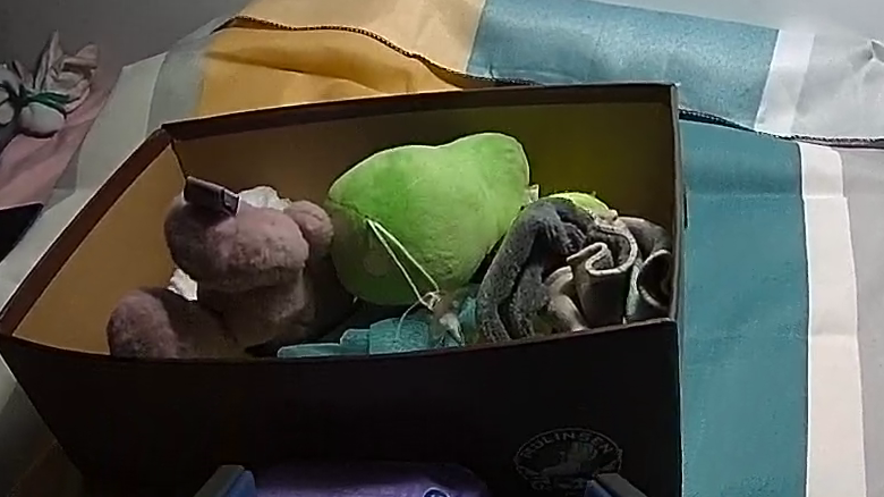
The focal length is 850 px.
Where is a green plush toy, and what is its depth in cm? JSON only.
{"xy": [418, 217], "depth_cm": 39.3}
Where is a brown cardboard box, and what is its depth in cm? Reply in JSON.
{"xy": [538, 417], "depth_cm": 31.4}
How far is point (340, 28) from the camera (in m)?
0.674
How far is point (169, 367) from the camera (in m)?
0.328
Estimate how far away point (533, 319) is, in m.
0.381
